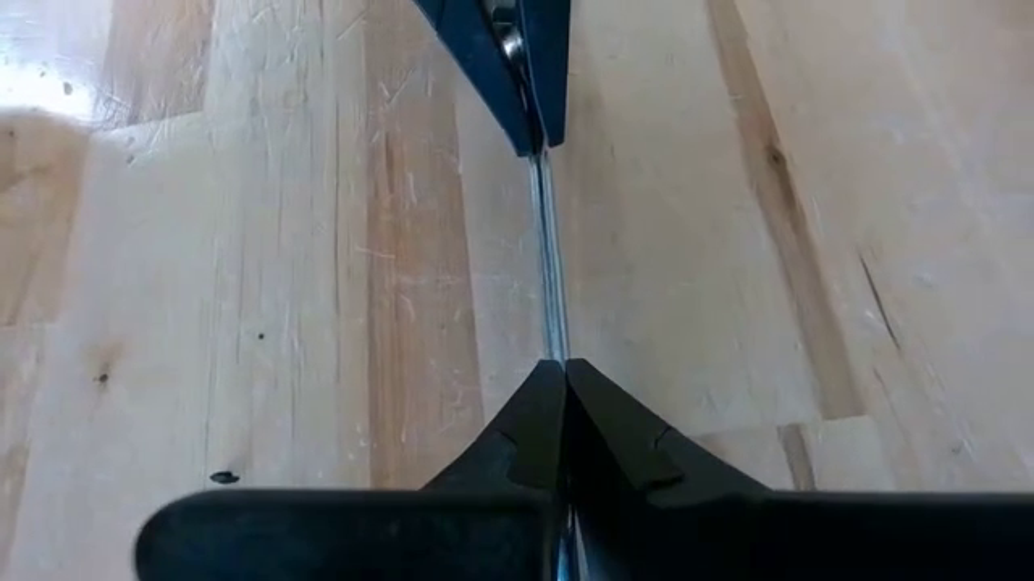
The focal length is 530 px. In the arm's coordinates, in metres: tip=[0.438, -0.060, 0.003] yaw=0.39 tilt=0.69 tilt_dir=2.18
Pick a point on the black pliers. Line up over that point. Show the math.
Black pliers: at (514, 73)
Going straight down, the gripper lands at: (572, 392)
Gap right in the picture ≈ -0.007 m
Gap up in the picture ≈ 0.059 m
Picture right, in the arm's axes = (cos(yaw), sin(yaw)) = (cos(0.39), sin(0.39)) = (0.925, 0.380)
Picture up, in the arm's axes = (-sin(yaw), cos(yaw)) = (-0.380, 0.925)
Move = gap right · picture right + gap up · picture up = -0.007 · (0.925, 0.380) + 0.059 · (-0.380, 0.925) = (-0.029, 0.052) m
Target = tip + move = (0.438, -0.060) + (-0.029, 0.052) = (0.409, -0.008) m
Distance to move = √((-0.029)² + 0.052²) = 0.060 m
Lined up before moving (within 0.02 m)? 0.060 ≥ 0.02, so no
